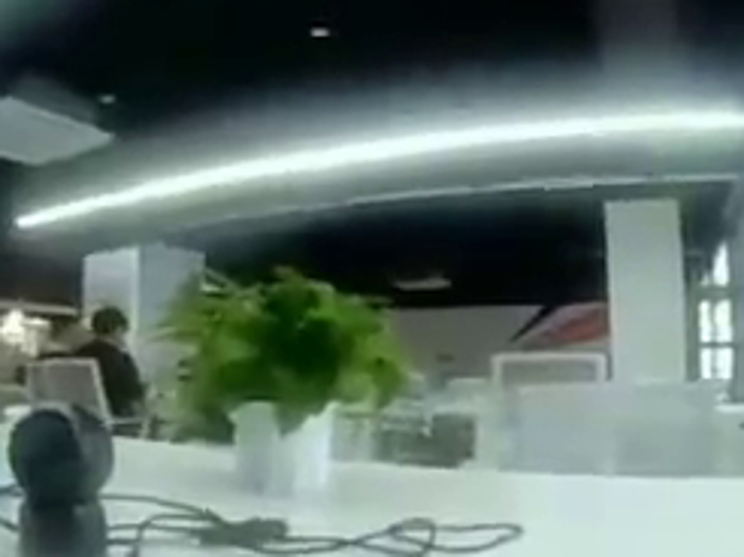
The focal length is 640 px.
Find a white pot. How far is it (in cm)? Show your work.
Pixel: (285, 464)
Edges: (237, 449), (331, 449)
Size in pixels = 331 - 237 = 94 px
Physical size ≈ 13.4 cm
Distance from the camera = focal length * physical size / size in pixels = 640 * 13.4 / 94 = 91.2 cm
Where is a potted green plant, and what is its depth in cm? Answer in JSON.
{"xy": [285, 349], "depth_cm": 82.9}
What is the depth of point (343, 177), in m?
4.56
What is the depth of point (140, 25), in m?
2.78
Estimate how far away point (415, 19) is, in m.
2.82
